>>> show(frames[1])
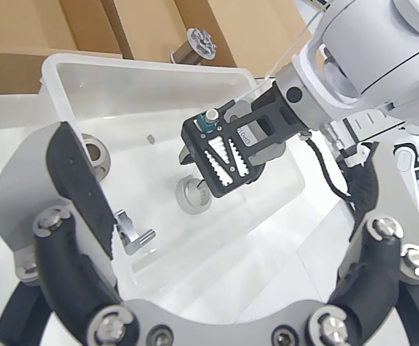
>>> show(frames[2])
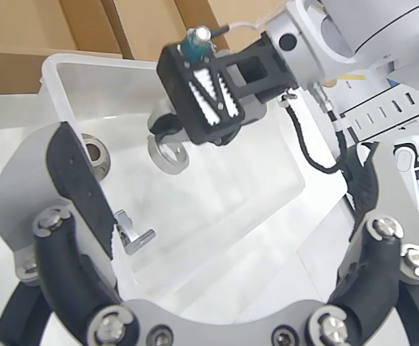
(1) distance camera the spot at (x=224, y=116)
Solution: about 0.187 m
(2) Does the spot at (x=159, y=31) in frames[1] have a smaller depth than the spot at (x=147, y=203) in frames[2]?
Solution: no
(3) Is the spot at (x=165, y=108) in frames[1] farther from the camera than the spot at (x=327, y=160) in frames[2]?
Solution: no
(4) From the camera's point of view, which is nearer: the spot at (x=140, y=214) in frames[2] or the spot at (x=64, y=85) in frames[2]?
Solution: the spot at (x=64, y=85) in frames[2]
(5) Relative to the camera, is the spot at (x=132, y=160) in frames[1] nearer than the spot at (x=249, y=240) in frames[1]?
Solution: yes
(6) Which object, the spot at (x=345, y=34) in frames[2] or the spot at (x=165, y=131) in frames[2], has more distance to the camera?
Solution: the spot at (x=165, y=131) in frames[2]
